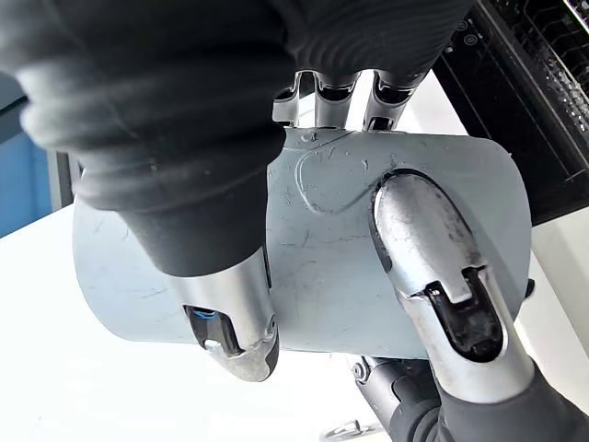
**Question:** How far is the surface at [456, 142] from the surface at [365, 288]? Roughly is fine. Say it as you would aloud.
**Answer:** six centimetres

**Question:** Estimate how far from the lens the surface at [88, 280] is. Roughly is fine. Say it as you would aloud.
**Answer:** ten centimetres

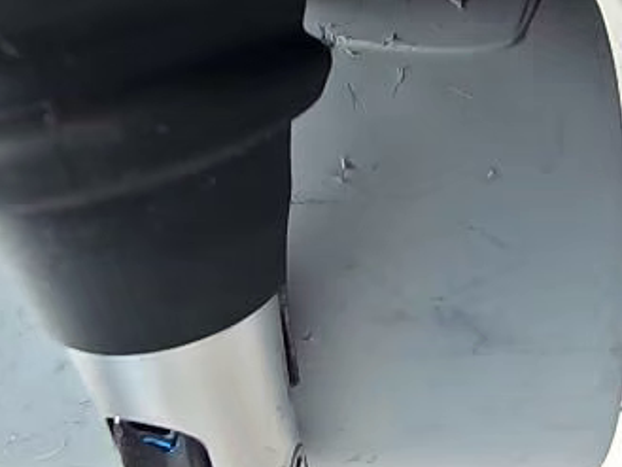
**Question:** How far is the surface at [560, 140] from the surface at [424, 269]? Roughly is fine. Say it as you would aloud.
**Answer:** three centimetres

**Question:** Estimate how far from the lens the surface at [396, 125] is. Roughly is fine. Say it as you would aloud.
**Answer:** eight centimetres

